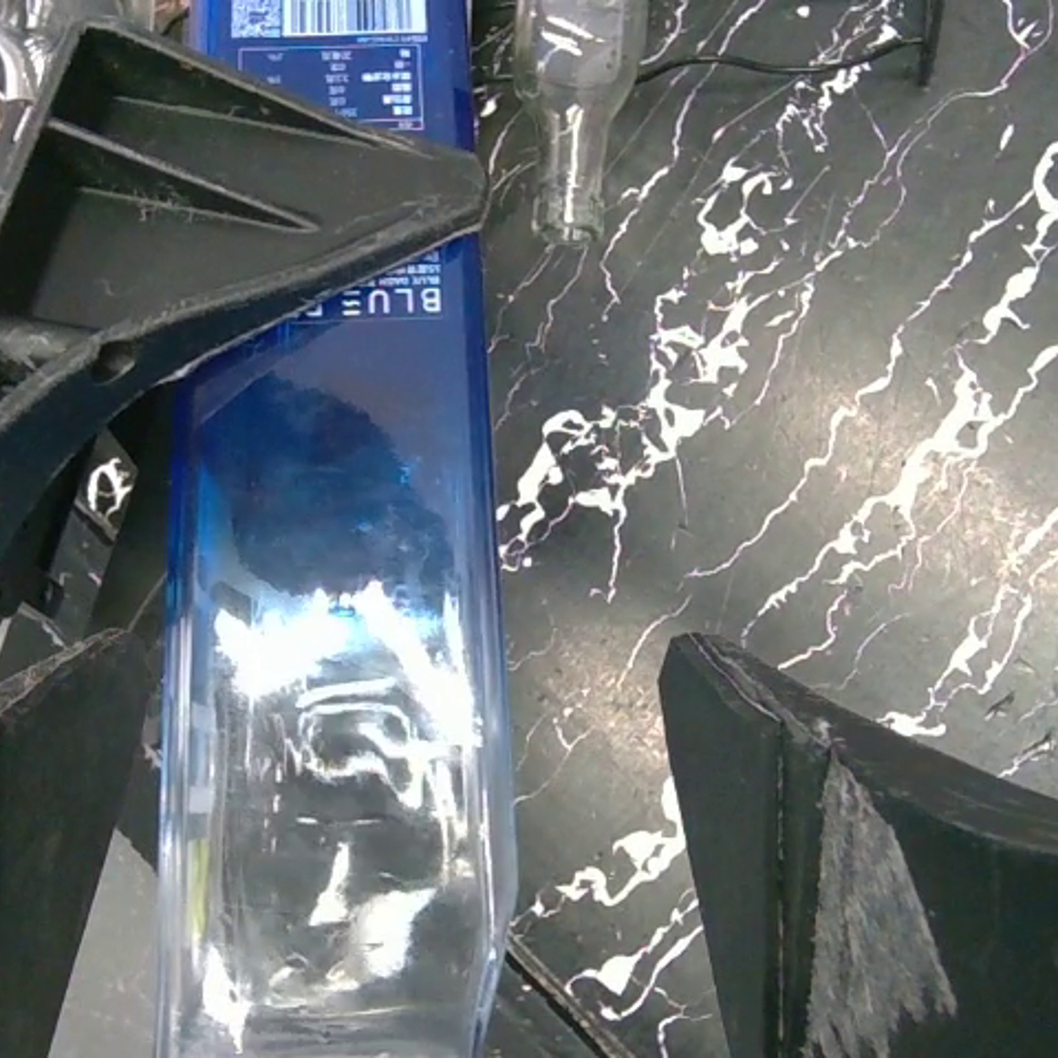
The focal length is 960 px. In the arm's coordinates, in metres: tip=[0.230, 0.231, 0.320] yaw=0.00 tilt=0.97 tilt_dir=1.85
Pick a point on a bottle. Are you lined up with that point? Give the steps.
Bottle: at (594, 56)
Where the gripper would land if lowered vertically: (458, 642)
Offset right in the image ~ -0.024 m (measured parallel to the ground, though from here the point appears right of the landing spot)
Offset up in the image ~ 0.226 m
Image right, in the arm's axes = (cos(yaw), sin(yaw)) = (cos(0.00), sin(0.00)) = (1.000, 0.000)
Image up, in the arm's axes = (-sin(yaw), cos(yaw)) = (0.000, 1.000)
Move = offset right * image right + offset up * image up = -0.024 * (1.000, 0.000) + 0.226 * (0.000, 1.000) = (-0.024, 0.226) m
New position = tip + move = (0.230, 0.231) + (-0.024, 0.226) = (0.206, 0.457) m
Distance to move = sqrt((-0.024)**2 + 0.226**2) = 0.227 m
Lined up (within 0.02 m)? 0.227 >= 0.02, so no
